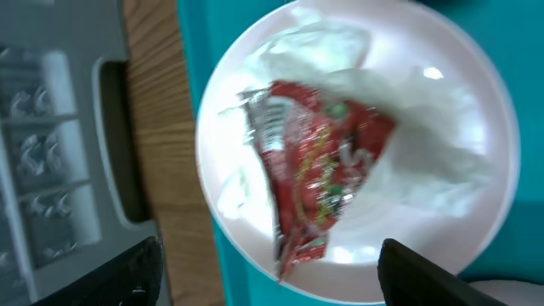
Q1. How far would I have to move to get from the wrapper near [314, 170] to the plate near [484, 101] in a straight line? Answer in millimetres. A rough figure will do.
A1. 94 mm

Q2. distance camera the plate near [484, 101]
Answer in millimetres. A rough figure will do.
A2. 136 mm

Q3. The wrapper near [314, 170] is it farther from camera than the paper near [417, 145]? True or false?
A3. false

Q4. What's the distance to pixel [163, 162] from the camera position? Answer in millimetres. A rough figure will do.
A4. 259 mm

